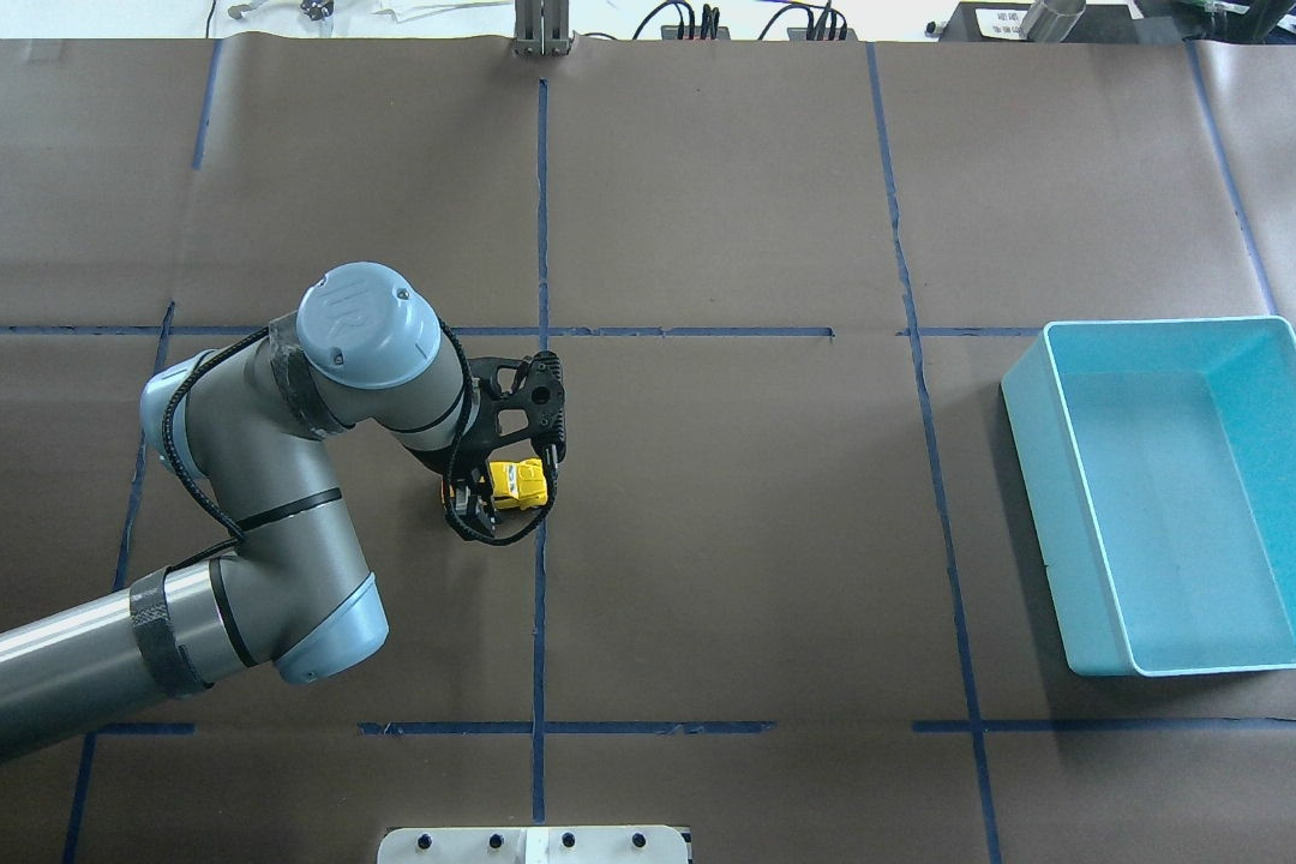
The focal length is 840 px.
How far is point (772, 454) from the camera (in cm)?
85.3
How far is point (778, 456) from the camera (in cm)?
85.3
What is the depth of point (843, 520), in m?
0.83
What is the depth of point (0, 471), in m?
0.83
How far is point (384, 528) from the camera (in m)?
0.82
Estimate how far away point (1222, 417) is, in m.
0.87
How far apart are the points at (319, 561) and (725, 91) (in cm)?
78.1
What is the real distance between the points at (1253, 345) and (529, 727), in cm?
79.9
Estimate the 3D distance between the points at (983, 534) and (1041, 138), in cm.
50.1
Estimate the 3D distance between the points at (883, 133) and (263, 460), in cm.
82.3
